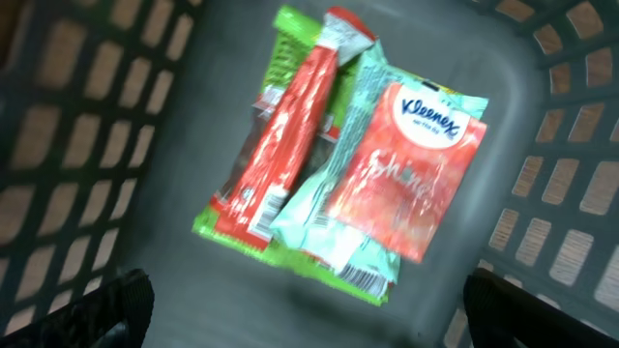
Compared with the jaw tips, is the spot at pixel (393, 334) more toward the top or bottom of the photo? The spot at pixel (393, 334) is nearer the bottom of the photo than the jaw tips.
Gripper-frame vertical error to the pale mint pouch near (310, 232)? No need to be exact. You'd move 4 centimeters down.
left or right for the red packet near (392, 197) Right, I think.
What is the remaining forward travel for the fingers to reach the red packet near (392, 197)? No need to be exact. 6 centimeters or so.
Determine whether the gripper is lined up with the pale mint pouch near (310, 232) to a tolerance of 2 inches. yes
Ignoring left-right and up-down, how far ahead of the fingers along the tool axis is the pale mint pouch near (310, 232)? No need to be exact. The pale mint pouch near (310, 232): 8 centimeters.
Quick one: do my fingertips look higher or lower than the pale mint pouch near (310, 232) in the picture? The fingertips are lower in the picture.
